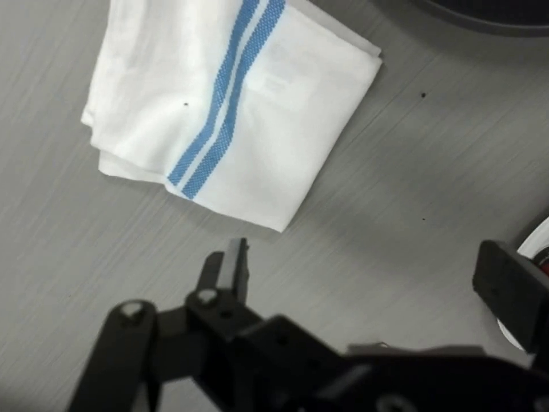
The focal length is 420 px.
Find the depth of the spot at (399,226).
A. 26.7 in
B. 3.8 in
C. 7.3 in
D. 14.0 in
D

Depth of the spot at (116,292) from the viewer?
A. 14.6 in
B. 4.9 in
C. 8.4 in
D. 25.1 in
A

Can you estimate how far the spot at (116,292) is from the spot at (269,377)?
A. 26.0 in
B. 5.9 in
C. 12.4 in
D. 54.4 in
C

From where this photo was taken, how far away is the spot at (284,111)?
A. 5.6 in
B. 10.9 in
B

